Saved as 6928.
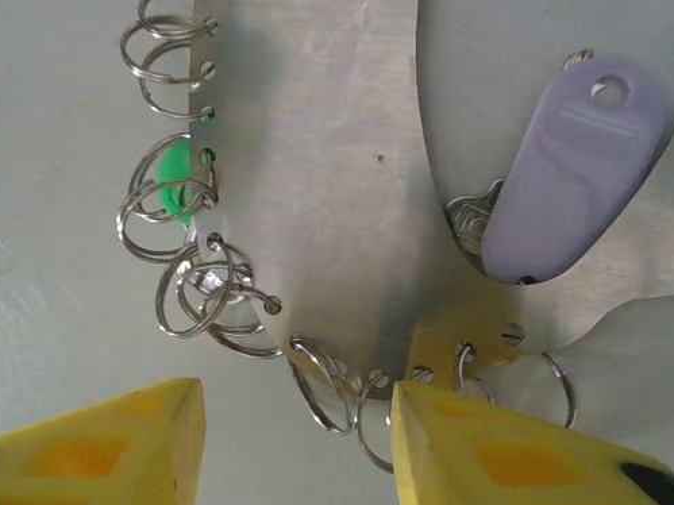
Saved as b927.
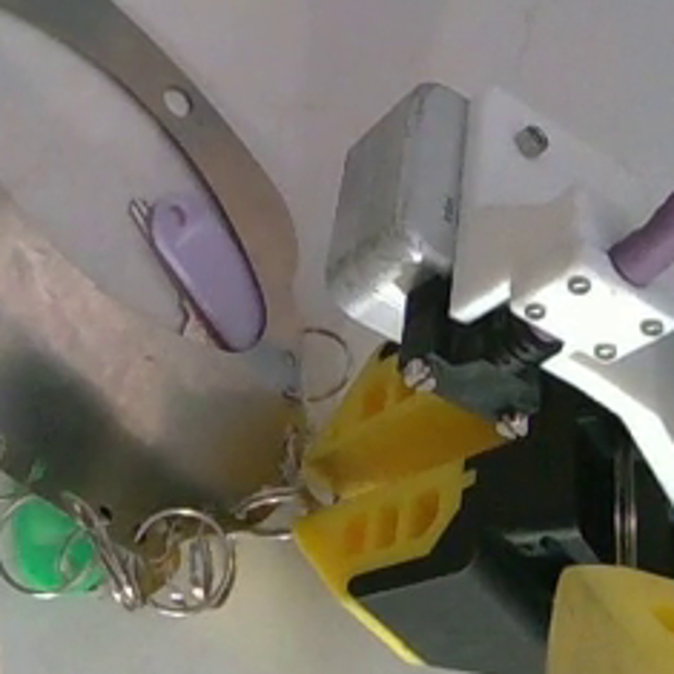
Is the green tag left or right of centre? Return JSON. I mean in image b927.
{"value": "left"}

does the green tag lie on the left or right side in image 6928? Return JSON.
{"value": "left"}

